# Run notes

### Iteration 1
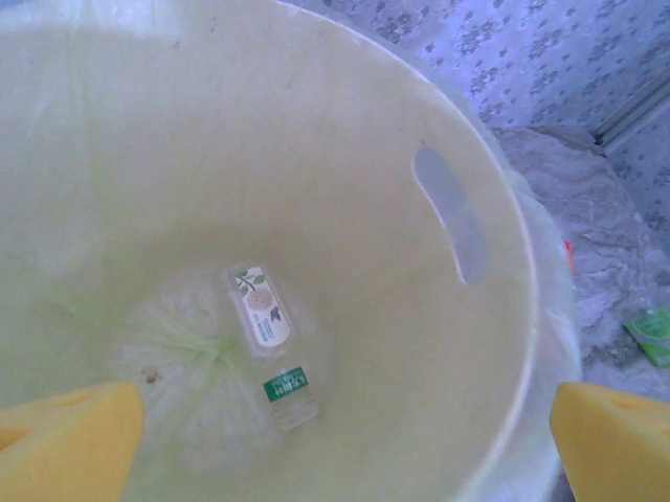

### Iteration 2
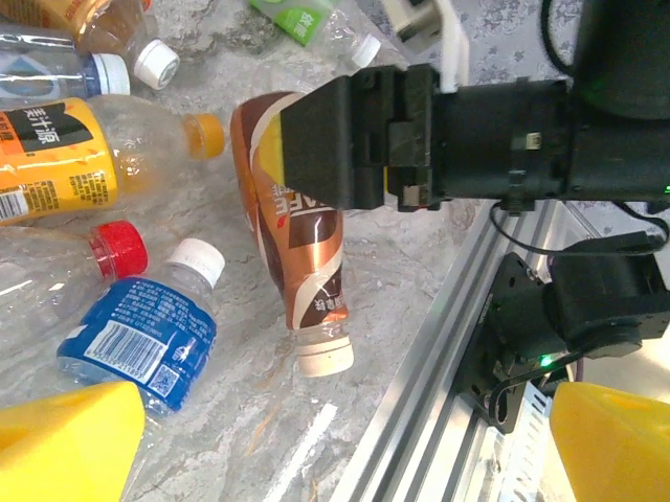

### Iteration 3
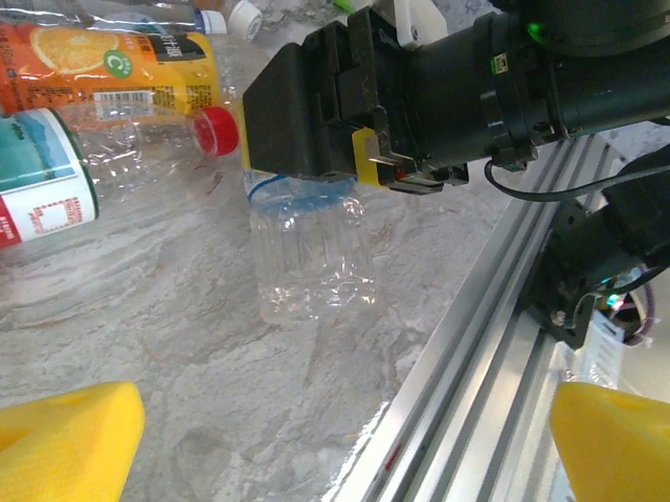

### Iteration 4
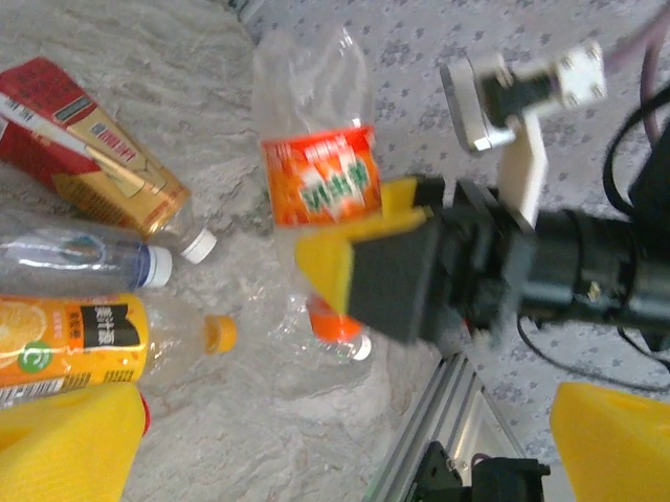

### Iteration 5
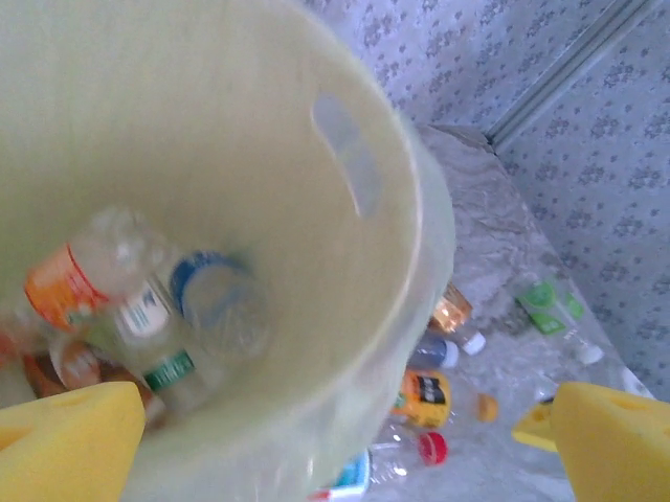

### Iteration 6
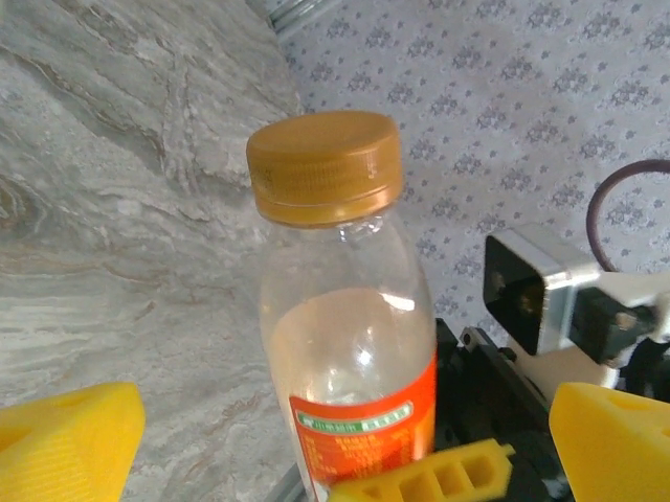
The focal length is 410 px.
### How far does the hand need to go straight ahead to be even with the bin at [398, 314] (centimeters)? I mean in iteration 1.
around 17.6 centimetres

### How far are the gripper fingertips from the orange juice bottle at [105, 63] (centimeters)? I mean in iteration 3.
around 24.7 centimetres

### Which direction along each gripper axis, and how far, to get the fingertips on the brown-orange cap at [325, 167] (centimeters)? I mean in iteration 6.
0.5 centimetres to the left; 4.9 centimetres up; 2.1 centimetres forward

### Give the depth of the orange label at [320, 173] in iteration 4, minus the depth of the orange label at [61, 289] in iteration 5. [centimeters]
-9.5 centimetres

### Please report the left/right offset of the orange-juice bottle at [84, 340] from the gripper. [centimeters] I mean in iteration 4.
15.0 centimetres to the left

